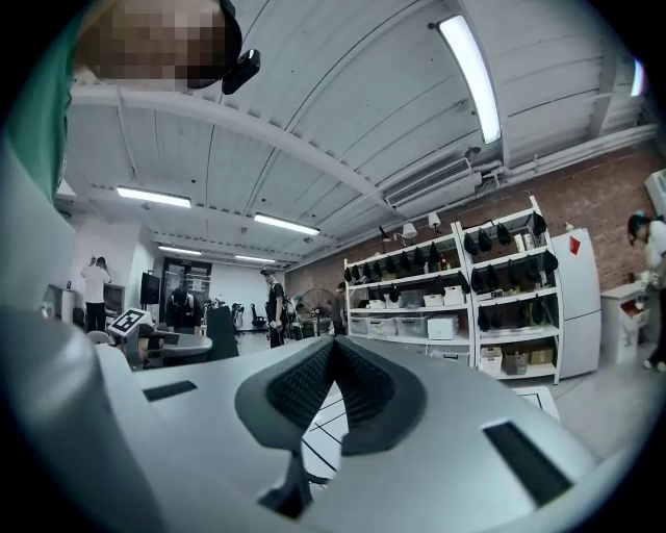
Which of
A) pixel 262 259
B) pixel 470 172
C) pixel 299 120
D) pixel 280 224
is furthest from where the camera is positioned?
pixel 262 259

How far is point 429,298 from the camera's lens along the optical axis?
6.139ft

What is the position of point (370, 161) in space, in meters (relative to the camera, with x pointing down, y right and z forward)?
(-1.376, 0.512, 1.954)

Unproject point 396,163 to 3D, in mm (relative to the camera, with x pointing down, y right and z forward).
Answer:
(-1390, 902, 1968)

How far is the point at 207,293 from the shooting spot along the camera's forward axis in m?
4.884

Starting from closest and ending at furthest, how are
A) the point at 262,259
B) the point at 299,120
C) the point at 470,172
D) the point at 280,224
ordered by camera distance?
1. the point at 299,120
2. the point at 470,172
3. the point at 280,224
4. the point at 262,259

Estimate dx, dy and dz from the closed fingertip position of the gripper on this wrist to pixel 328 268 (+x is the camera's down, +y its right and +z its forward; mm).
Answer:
(170, -172, 4745)

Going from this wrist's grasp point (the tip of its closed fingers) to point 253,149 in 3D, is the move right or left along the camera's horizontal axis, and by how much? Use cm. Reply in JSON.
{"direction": "left", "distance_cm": 100.4}

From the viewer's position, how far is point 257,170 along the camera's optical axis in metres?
1.963

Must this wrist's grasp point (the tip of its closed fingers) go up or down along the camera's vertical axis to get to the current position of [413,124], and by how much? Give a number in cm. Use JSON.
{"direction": "up", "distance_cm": 159.3}

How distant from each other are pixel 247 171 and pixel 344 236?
9.861ft

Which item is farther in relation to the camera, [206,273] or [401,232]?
[206,273]

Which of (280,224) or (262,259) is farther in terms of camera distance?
(262,259)

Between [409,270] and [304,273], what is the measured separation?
14.148 ft

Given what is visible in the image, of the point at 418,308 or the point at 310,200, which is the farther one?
the point at 310,200

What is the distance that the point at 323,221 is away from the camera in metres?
3.545

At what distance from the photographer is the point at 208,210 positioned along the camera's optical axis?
8.789ft

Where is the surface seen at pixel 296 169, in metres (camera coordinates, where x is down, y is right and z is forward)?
(-1.310, -0.543, 2.037)

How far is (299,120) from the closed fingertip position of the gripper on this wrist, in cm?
201.0

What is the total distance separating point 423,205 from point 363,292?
2143 millimetres

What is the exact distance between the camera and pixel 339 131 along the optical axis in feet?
4.920

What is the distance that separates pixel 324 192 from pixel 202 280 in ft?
18.364

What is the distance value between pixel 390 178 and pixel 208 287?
660.0 cm

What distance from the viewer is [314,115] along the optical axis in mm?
1287

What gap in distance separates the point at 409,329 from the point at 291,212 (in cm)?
306.1

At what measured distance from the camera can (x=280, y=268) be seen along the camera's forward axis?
5.914 metres

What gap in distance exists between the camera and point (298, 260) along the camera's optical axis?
564.3cm
